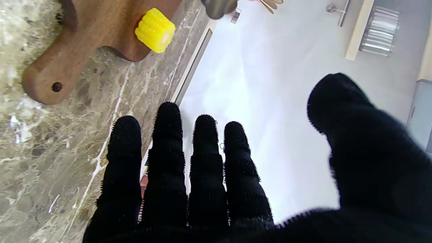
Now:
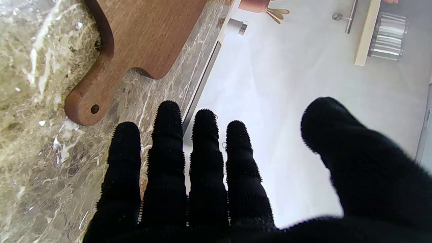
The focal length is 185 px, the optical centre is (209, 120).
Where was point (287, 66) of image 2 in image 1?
[278, 58]
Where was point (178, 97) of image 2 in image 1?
[162, 83]
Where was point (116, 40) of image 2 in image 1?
[80, 13]
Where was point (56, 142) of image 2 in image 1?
[14, 120]
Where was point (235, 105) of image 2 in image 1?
[223, 95]
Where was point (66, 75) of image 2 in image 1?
[22, 48]
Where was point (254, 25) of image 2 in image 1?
[247, 15]
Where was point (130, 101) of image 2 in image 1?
[104, 83]
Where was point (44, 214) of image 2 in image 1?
[5, 195]
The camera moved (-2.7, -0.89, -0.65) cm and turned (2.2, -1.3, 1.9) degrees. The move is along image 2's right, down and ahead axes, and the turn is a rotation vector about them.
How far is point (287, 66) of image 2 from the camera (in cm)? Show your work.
Match in image 1: (278, 58)
Lens distortion: small
Corrected for the turn = (278, 58) rotated by (-2.2, 1.3, -1.9) degrees = (280, 63)
Parallax in x = 280 - 287 = -7 px, too small to triangulate
Depth by eye ≈ 60.8 cm
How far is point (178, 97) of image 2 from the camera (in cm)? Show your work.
Match in image 1: (162, 83)
Lens distortion: small
Corrected for the turn = (162, 83) rotated by (-2.2, 1.3, -1.9) degrees = (166, 92)
Parallax in x = 166 - 178 = -12 px
Pixels from centre = 166 - 209 = -43 px
Depth = (focal length · move right - pixels from centre · move ahead) / parallax = (185 · (-2.7) - (-43) · (-0.65)) / (-12) = (-499.5 - 27.95) / (-12) = -527.45 / (-12) = 44.0 cm
